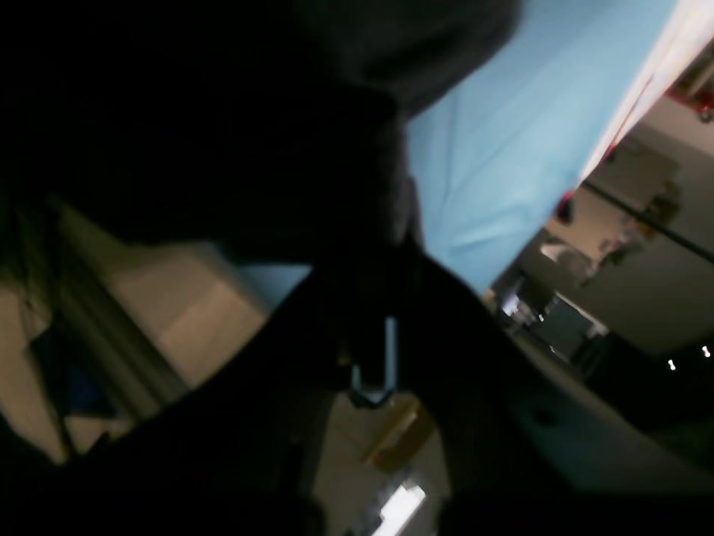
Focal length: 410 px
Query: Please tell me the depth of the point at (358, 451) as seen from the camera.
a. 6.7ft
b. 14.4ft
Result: a.
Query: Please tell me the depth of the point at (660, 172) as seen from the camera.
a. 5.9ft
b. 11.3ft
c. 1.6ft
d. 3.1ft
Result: b.
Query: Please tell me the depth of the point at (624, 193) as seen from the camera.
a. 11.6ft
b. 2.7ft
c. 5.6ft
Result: a.
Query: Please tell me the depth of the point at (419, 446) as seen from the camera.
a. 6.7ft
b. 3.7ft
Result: a.
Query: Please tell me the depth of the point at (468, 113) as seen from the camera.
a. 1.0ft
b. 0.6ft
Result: a.
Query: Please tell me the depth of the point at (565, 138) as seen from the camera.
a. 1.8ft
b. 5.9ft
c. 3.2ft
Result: a.
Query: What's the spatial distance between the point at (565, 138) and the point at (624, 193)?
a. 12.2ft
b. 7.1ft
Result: a.
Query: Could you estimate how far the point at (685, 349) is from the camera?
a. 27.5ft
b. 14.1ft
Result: b.
